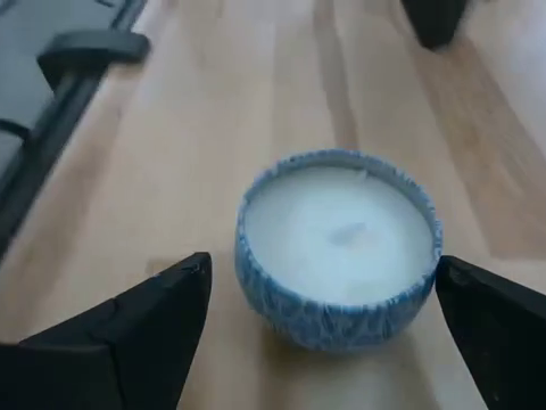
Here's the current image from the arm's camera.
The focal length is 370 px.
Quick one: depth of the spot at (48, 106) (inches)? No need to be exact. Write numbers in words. Eight inches
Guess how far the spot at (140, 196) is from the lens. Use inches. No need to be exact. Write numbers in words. Six inches
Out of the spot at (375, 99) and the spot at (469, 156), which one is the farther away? The spot at (375, 99)
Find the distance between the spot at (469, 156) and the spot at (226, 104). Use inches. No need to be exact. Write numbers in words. Five inches
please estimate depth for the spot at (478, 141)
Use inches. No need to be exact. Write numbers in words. Seven inches
